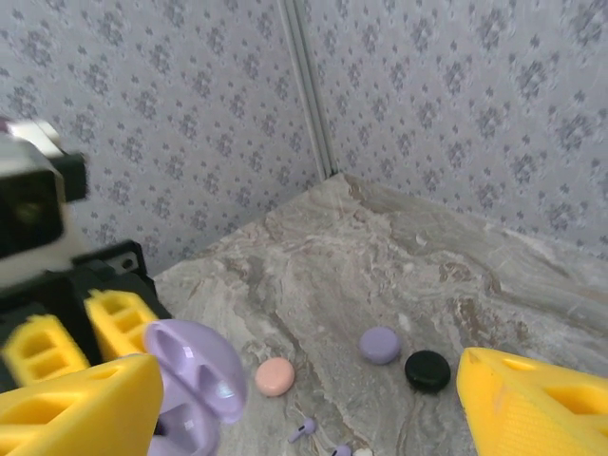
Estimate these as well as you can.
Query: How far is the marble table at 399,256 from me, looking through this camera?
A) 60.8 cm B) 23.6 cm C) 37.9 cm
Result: A) 60.8 cm
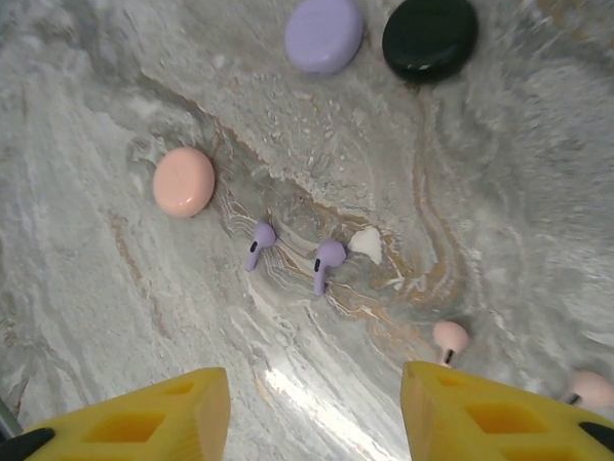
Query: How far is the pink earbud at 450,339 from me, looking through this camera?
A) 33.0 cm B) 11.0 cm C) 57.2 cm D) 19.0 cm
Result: D) 19.0 cm
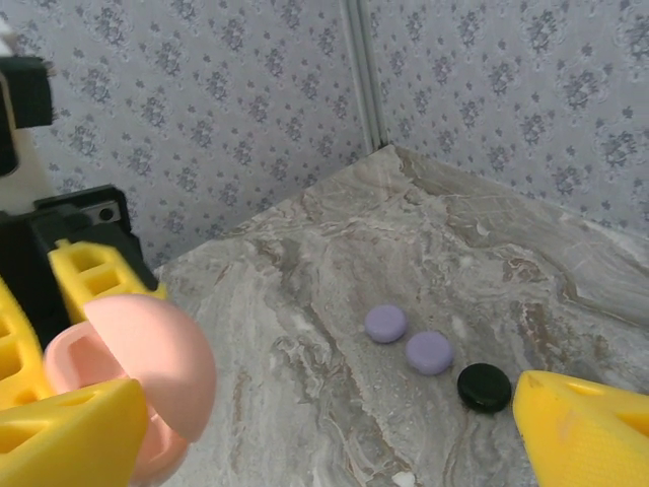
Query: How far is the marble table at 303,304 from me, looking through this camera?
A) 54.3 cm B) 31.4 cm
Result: A) 54.3 cm
